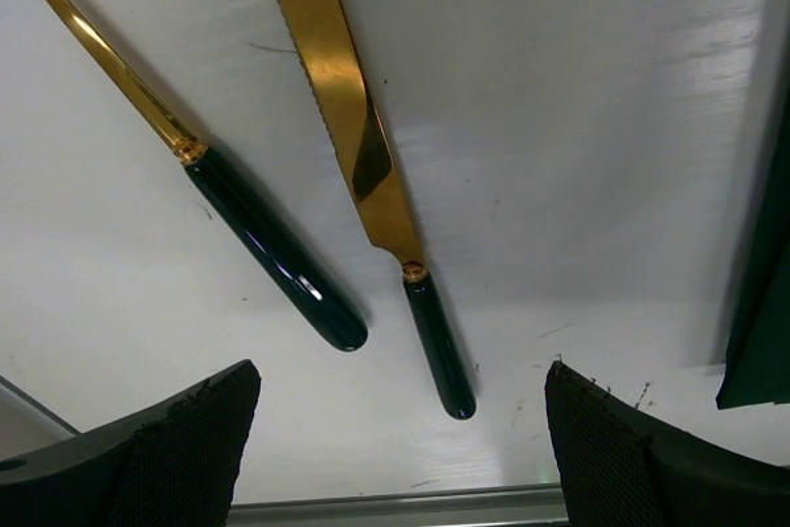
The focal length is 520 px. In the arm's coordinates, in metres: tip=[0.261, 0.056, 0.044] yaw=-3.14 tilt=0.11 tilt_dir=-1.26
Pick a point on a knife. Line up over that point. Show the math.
Knife: pixel (315, 17)
Spot straight below the gripper: (404, 297)
Gap right in the image ≈ -0.018 m
Gap up in the image ≈ 0.083 m
Image right, in the arm's axes = (cos(yaw), sin(yaw)) = (cos(-3.14), sin(-3.14)) = (-1.000, -0.002)
Image up, in the arm's axes = (-sin(yaw), cos(yaw)) = (0.002, -1.000)
Move = gap right × image right + gap up × image up = -0.018 × (-1.000, -0.002) + 0.083 × (0.002, -1.000) = (0.018, -0.083) m
New position = tip + move = (0.261, 0.056) + (0.018, -0.083) = (0.279, -0.027) m
Length of the move = √(0.018² + (-0.083)²) = 0.085 m
Lined up before the move (within 0.02 m)? 0.085 ≥ 0.02, so no
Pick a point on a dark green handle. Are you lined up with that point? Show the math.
Dark green handle: pixel (267, 239)
Spot straight below the gripper: (404, 297)
Gap right in the image ≈ -0.039 m
Gap up in the image ≈ 0.025 m
Image right, in the arm's axes = (cos(yaw), sin(yaw)) = (cos(-3.14), sin(-3.14)) = (-1.000, -0.002)
Image up, in the arm's axes = (-sin(yaw), cos(yaw)) = (0.002, -1.000)
Move = gap right × image right + gap up × image up = -0.039 × (-1.000, -0.002) + 0.025 × (0.002, -1.000) = (0.039, -0.025) m
New position = tip + move = (0.261, 0.056) + (0.039, -0.025) = (0.300, 0.031) m
Length of the move = √(0.039² + (-0.025)²) = 0.046 m
Lined up (within 0.02 m)? 0.046 ≥ 0.02, so no
